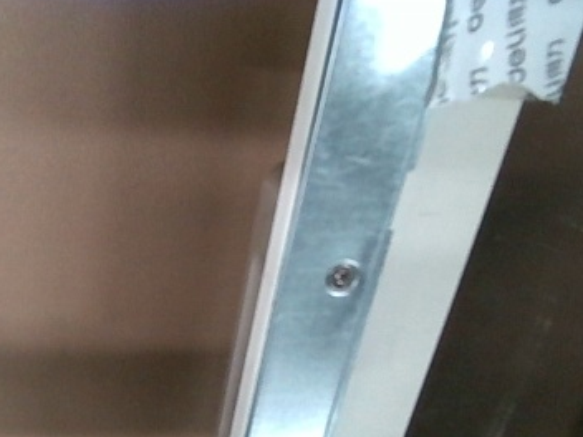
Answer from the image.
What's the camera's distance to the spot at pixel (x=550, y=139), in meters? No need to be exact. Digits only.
0.18

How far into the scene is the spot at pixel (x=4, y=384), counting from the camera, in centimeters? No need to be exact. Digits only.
16

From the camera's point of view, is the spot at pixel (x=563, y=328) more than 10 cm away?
yes

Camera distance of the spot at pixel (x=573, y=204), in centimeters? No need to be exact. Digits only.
19

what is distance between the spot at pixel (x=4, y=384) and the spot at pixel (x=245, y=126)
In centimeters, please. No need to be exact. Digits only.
9

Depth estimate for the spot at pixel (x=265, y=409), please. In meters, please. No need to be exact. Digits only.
0.12

